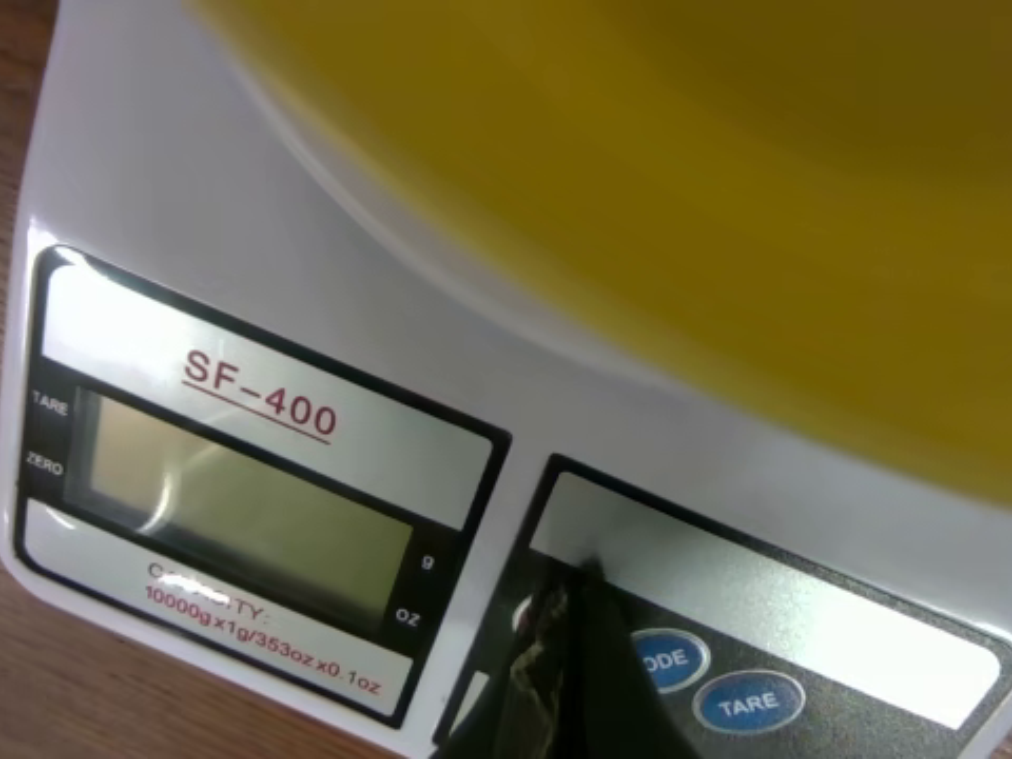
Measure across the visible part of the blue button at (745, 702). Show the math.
Physical size ~ 1.5 cm
Edge pixels: (694, 702), (804, 702)
Apparent size = 804 - 694 = 110 px
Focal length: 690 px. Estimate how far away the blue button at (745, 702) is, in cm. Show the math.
Depth = focal length * physical size / apparent size = 690 * 1.5 / 110 = 9.4 cm
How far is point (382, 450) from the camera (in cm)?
9.3
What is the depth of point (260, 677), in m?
0.109
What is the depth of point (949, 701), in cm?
9.3
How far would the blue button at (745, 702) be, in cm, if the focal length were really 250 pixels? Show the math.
Depth = focal length * physical size / apparent size = 250 * 1.5 / 110 = 3.4 cm
